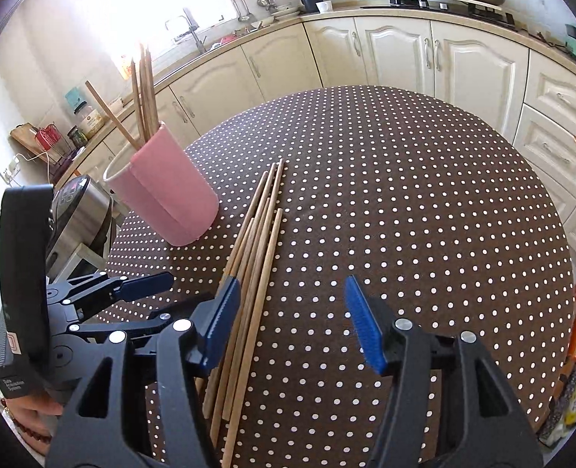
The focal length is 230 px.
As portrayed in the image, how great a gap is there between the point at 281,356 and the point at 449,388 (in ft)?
0.382

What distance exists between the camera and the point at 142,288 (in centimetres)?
16.3

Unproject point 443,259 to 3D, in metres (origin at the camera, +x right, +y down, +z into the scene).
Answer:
(0.115, 0.021, 0.144)

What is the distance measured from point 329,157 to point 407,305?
6.79 inches

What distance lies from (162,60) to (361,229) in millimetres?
1828

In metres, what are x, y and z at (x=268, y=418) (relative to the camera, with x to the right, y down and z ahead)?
(-0.014, 0.128, 0.121)

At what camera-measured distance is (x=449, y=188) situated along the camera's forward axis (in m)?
0.173

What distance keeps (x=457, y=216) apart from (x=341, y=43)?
1295 millimetres

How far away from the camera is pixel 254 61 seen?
3.346 feet

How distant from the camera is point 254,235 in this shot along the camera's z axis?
0.676 feet

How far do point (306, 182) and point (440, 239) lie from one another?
13.8 cm

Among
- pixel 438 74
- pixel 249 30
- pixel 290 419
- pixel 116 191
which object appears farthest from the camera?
pixel 249 30

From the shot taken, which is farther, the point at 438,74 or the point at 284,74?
the point at 284,74

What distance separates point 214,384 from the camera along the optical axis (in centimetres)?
14.0

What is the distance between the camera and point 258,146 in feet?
0.978

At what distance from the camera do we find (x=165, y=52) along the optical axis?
3.693 ft

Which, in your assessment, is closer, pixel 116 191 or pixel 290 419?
pixel 290 419

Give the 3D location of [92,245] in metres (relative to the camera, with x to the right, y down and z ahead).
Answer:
(-0.561, 0.043, 0.491)

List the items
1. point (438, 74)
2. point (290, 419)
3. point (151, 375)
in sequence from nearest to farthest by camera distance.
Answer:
point (151, 375), point (290, 419), point (438, 74)

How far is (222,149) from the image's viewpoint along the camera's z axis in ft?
1.080

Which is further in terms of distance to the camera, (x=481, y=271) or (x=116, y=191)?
(x=116, y=191)

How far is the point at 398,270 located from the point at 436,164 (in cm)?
12.4

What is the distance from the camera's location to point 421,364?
0.055m
